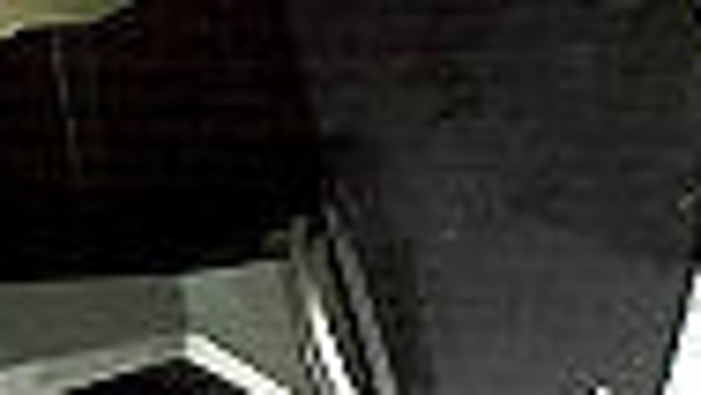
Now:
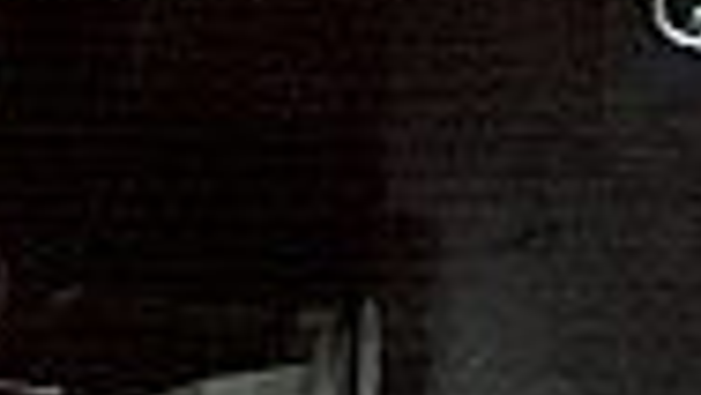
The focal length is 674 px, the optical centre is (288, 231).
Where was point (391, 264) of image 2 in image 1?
[342, 177]
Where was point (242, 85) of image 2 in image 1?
[158, 80]
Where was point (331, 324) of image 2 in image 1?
[300, 232]
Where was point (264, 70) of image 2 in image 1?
[174, 60]
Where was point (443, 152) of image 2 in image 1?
[353, 64]
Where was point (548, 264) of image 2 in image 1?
[479, 122]
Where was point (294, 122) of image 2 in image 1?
[214, 92]
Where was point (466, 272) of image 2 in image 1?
[410, 157]
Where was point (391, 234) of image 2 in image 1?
[333, 152]
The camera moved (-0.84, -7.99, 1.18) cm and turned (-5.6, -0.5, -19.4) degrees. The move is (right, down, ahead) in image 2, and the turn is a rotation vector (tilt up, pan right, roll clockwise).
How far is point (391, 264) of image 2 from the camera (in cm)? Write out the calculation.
Match in image 1: (342, 177)
Lens distortion: small
With the camera's turn undone = (342, 177) rotated by (5.6, 0.5, 19.4) degrees = (375, 134)
Parallax in y = 134 - 264 = -130 px
Pixels from centre = 134 - 231 = -97 px
Depth = (focal length * move down - pixels from centre * move ahead) / parallax = (674 * (-7.99) - (-97) * 1.18) / (-130) = (-5385.26 - (-114.46)) / (-130) = -5270.8 / (-130) = 40.5 cm
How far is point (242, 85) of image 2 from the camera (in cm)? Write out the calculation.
Match in image 1: (158, 80)
Lens distortion: small
With the camera's turn undone = (158, 80) rotated by (5.6, 0.5, 19.4) degrees = (231, -25)
Parallax in y = -25 - 85 = -110 px
Pixels from centre = -25 - 231 = -256 px
Depth = (focal length * move down - pixels from centre * move ahead) / parallax = (674 * (-7.99) - (-256) * 1.18) / (-110) = (-5385.26 - (-302.08)) / (-110) = -5083.18 / (-110) = 46.2 cm
